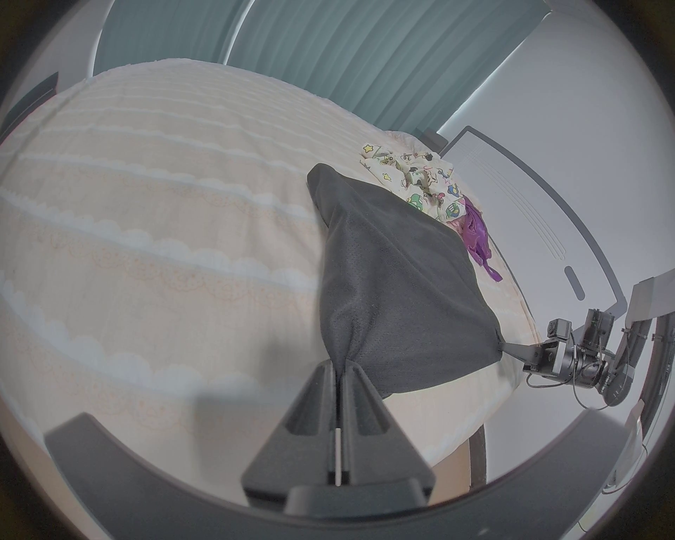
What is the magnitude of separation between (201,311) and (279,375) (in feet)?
0.19

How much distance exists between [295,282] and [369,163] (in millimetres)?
322

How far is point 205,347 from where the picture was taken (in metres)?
0.08

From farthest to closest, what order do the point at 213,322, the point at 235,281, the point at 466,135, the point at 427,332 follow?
the point at 466,135 → the point at 427,332 → the point at 235,281 → the point at 213,322

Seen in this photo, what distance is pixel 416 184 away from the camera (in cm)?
36.5

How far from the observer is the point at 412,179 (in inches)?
14.20

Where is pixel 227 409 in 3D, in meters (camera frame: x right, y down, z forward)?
(-0.055, 0.070, 0.069)

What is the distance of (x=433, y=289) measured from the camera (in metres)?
0.17

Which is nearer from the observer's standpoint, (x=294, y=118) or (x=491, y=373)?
(x=491, y=373)

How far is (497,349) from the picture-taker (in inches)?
8.39

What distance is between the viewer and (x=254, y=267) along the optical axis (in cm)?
12.0

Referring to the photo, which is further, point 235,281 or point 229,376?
point 235,281

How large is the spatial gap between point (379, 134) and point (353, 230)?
0.92m

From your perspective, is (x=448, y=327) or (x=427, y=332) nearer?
(x=427, y=332)

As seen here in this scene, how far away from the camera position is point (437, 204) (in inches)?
13.44

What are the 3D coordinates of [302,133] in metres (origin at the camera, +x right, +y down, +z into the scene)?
(-0.068, -0.268, 0.303)

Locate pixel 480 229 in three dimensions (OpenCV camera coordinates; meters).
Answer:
(0.428, -0.122, 0.448)

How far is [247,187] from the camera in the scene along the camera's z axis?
15.6cm

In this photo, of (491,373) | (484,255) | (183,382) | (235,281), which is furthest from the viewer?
(484,255)

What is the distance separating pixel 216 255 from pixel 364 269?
10.3cm

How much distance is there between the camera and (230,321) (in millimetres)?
94

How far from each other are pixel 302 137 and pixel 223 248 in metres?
0.29

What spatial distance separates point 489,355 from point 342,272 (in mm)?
261
